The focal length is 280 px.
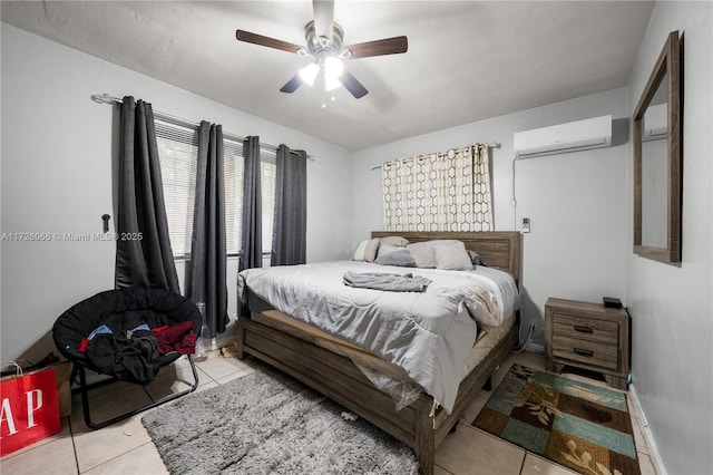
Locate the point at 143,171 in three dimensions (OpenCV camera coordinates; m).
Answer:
(-1.70, -0.53, 2.25)

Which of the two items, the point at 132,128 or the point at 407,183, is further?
the point at 407,183

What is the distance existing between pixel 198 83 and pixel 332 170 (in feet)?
6.42

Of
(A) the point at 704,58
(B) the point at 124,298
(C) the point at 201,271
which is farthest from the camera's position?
(C) the point at 201,271

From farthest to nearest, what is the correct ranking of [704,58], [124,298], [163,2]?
[124,298]
[163,2]
[704,58]

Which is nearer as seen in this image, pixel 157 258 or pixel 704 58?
pixel 704 58

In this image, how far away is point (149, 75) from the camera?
238 cm

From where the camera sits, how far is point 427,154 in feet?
11.9

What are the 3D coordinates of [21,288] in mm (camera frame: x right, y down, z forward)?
(-2209, 334, 1867)

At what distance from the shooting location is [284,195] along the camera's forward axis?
335 cm

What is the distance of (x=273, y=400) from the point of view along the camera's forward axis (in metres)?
1.91

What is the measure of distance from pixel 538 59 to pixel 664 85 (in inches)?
35.9

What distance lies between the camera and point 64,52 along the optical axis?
6.62ft

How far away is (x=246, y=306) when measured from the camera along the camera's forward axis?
2.57 meters

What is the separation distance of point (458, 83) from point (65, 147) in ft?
10.1

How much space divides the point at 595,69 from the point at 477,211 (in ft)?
4.93

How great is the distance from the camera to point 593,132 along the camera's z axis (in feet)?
7.98

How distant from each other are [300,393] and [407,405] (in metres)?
0.95

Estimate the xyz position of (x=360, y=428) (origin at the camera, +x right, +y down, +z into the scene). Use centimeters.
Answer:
(2, 110, 163)

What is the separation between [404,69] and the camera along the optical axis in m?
2.23

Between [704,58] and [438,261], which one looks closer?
[704,58]

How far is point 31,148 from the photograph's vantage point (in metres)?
1.90

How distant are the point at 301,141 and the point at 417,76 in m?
1.81
